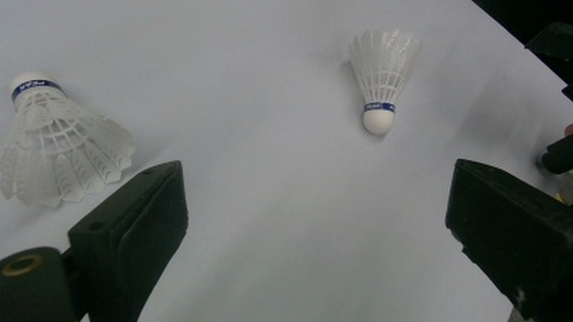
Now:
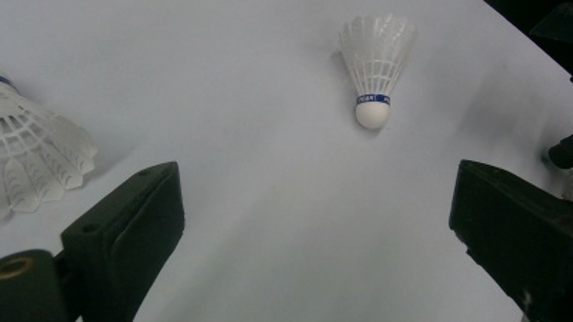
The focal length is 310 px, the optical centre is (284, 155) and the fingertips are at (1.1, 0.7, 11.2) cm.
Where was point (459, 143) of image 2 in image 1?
[458, 148]
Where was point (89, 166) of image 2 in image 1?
[126, 163]
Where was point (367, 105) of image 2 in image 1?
[374, 112]
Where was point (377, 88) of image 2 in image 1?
[384, 96]
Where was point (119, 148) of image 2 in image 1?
[151, 147]
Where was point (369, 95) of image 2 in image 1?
[376, 103]
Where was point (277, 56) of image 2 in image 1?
[292, 65]
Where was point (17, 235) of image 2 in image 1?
[64, 222]
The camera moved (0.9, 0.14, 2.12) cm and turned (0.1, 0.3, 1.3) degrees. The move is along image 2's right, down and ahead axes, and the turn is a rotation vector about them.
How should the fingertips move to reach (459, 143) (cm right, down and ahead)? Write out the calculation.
Same point in image 1: (458, 148)
Lens distortion: small
Without the rotation = (458, 148) rotated by (-0.1, -0.3, -1.3) degrees = (456, 145)
Shift in x = 456 − 459 = -3 px, too small to triangulate
Depth by eye ≈ 27.5 cm
Right of the camera = (x − centre x) × depth ÷ focal length = (459 − 284) × 27.5 ÷ 310 = 15.5 cm
Down from the camera = (y − centre y) × depth ÷ focal length = (143 − 155) × 27.5 ÷ 310 = -1.1 cm
Offset = (right, down, depth) − fingertips = (15.5, -1.1, 27.5) − (1.1, 0.7, 11.2) = (14.4, -1.8, 16.3) cm
If I closed now, would that point be between the fingertips? no
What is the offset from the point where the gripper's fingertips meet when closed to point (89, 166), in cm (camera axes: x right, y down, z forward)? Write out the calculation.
Same point in image 1: (126, 163)
Lens distortion: small
Without the rotation = (126, 163) rotated by (-0.1, -0.3, -1.3) degrees = (124, 167)
Shift in x = 124 − 89 = 35 px
Pixels from centre = 124 − 284 = -160 px
Depth = (focal length × move right − pixels from centre × move ahead) ÷ shift = (310 × 0.9 − (-160) × 2.12) ÷ 35 = (279 − (-339.2)) ÷ 35 = 618.2 ÷ 35 = 17.7 cm
Right of the camera = (x − centre x) × depth ÷ focal length = (89 − 284) × 17.7 ÷ 310 = -11.1 cm
Down from the camera = (y − centre y) × depth ÷ focal length = (166 − 155) × 17.7 ÷ 310 = 0.6 cm
Offset = (right, down, depth) − fingertips = (-11.1, 0.6, 17.7) − (1.1, 0.7, 11.2) = (-12.2, -0.1, 6.5) cm
If I closed now, would that point be between the fingertips? no
